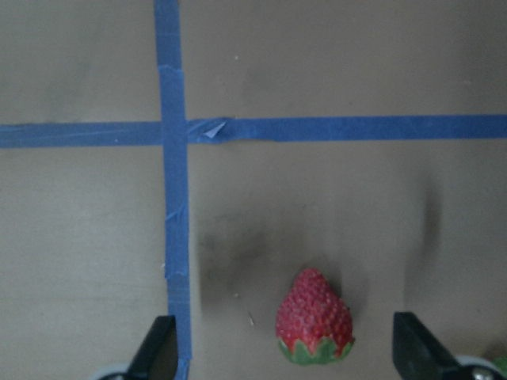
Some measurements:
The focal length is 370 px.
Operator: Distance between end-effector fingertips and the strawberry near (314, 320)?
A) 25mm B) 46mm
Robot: A
